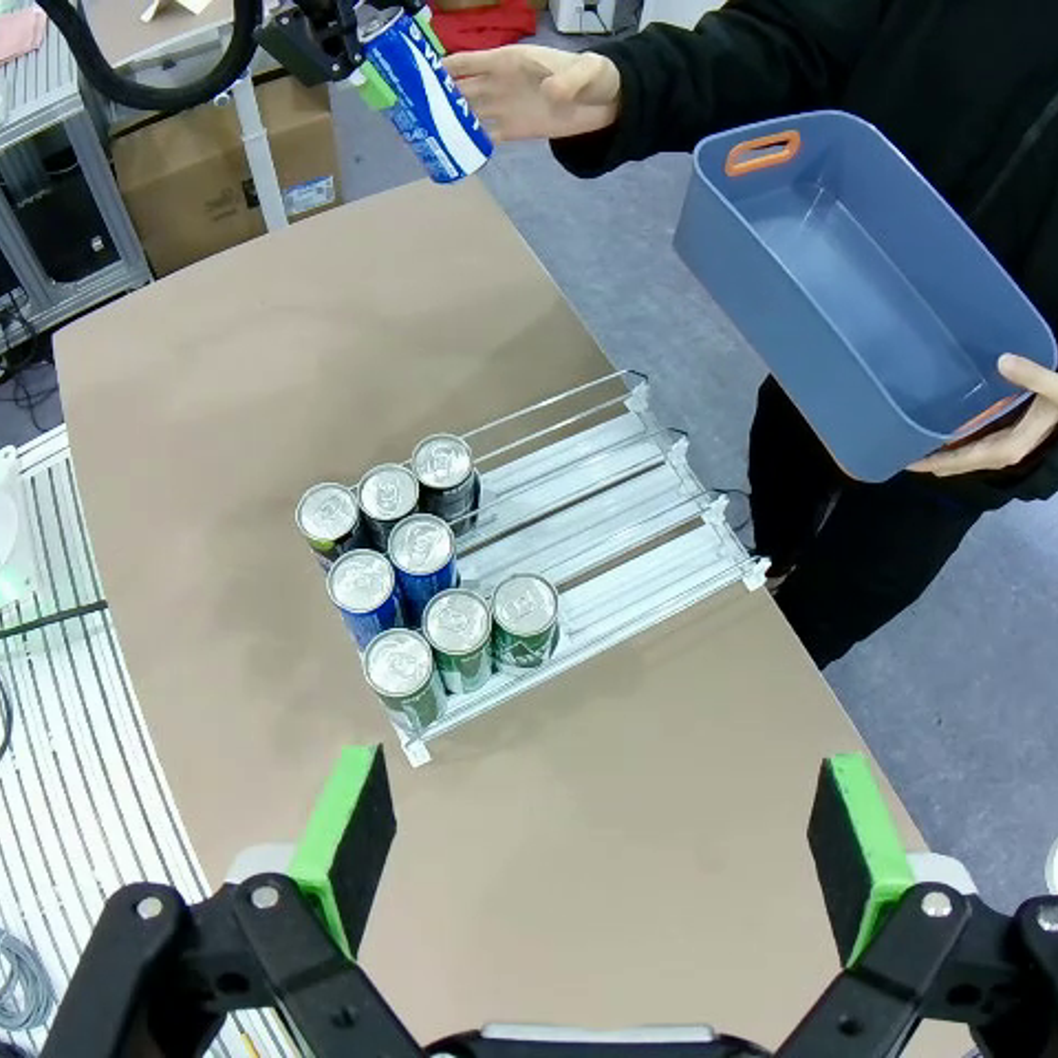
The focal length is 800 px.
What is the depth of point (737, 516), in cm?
180.9
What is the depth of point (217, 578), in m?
0.72
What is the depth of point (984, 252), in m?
0.56
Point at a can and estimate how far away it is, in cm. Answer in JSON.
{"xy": [459, 616], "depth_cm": 58.2}
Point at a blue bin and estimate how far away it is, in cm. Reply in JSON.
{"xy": [845, 270], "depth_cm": 64.0}
